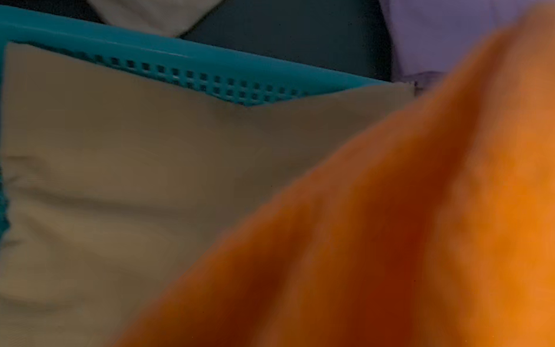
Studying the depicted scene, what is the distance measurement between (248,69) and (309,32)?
0.160 metres

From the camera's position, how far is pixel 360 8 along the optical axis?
478 millimetres

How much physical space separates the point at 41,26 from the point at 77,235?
0.451 ft

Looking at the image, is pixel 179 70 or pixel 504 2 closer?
pixel 179 70

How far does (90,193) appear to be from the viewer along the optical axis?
31.9 cm

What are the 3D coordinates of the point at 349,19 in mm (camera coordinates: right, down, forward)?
(87, -166, 472)

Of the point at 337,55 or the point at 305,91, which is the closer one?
the point at 305,91

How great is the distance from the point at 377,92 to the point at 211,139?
0.143 meters

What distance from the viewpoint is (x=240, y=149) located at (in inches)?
13.69

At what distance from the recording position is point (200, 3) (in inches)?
17.23

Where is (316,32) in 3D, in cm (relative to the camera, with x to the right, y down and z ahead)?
(4.7, -14.7, 46.1)

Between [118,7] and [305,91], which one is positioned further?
[118,7]

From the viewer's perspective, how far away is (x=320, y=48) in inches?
18.05

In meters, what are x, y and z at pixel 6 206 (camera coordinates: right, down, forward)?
(-0.197, 0.025, 0.330)

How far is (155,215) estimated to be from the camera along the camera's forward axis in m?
0.323

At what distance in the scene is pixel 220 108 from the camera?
1.142 feet

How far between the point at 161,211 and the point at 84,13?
20.9 centimetres

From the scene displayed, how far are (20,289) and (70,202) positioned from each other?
0.062 m

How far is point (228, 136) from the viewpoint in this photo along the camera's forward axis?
34.7 centimetres

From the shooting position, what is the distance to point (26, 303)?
0.954 ft
